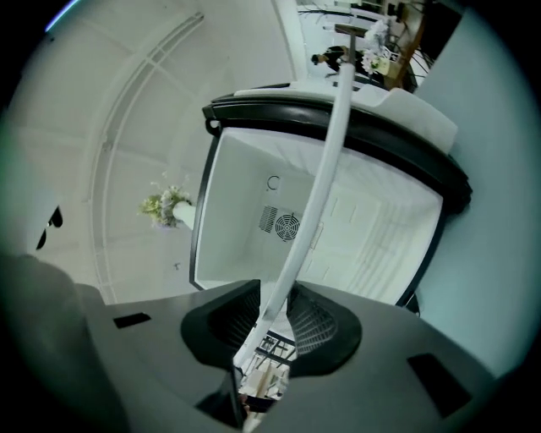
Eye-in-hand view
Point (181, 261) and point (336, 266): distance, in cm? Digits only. 325.7
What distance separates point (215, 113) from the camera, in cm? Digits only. 17.1
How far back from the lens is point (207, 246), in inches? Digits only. 11.0
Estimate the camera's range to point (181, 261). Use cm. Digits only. 250.7
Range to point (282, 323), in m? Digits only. 0.241
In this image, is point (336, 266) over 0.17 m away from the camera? Yes.
